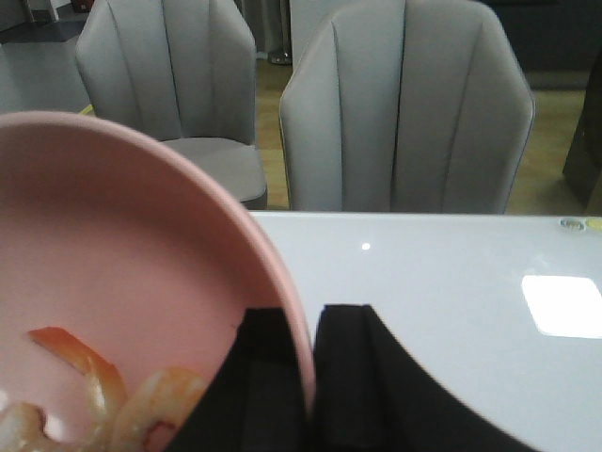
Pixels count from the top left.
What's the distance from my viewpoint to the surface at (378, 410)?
7.6 cm.
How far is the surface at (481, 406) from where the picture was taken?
Roughly 37.7 cm from the viewpoint.
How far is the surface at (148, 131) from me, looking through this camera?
Roughly 147.9 cm from the viewpoint.
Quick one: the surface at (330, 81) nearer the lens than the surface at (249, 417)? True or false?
false
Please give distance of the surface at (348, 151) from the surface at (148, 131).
Looks like 74.6 cm.
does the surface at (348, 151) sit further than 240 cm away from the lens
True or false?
false
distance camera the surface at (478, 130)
I'd say 92.3 cm.
